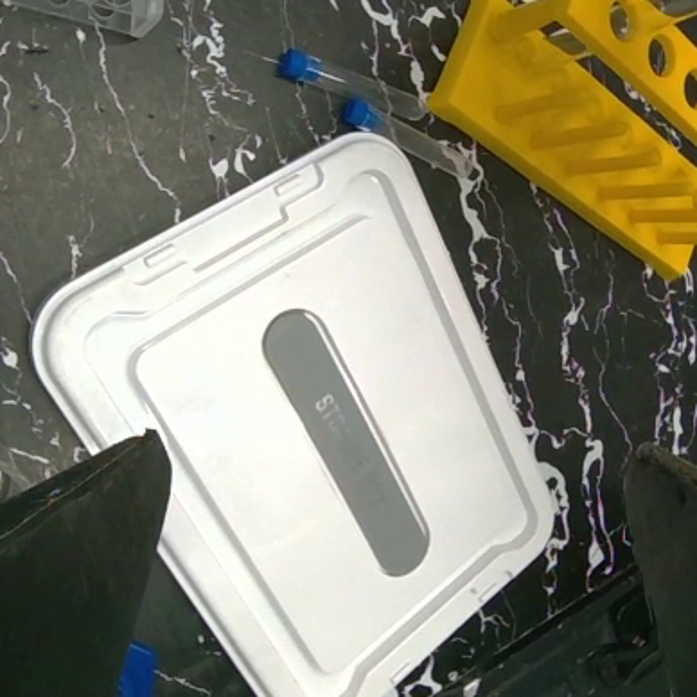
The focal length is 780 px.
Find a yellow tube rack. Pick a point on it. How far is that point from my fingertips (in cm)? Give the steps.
Where the fingertips would meet: pixel (390, 445), depth ≈ 14.9 cm
Yellow tube rack: pixel (514, 94), depth ≈ 45.1 cm
Forward = object depth - fingertip depth = 45.1 - 14.9 = 30.2 cm
Right of the fingertips ≈ 6.7 cm
Down from the fingertips ≈ -16.8 cm
Straight-line distance = sqrt(forward^2 + right^2 + down^2) = sqrt(30.2^2 + 6.7^2 + (-16.8)^2) = 35.2 cm
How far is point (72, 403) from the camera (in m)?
0.343
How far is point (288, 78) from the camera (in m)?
0.393
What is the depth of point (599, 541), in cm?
55.6
